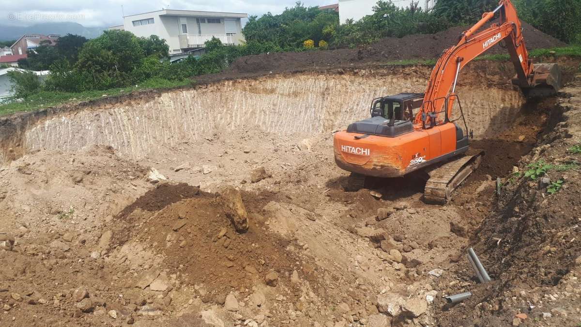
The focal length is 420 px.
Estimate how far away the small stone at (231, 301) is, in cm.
592.6
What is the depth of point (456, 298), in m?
5.219
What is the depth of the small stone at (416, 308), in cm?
563.3
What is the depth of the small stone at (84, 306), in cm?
565.6
